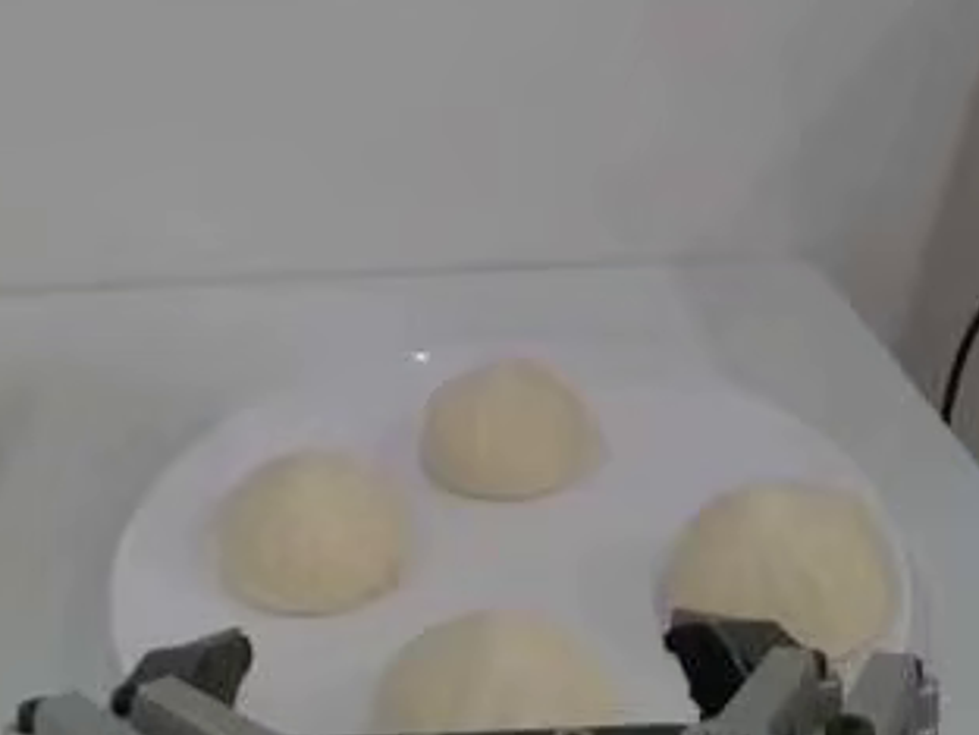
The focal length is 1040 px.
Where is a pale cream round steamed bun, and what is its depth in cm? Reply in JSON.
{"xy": [312, 522], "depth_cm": 43.3}
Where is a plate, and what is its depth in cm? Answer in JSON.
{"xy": [563, 557], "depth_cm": 43.9}
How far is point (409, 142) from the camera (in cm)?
69.0
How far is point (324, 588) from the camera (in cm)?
42.1
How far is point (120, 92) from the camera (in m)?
0.670
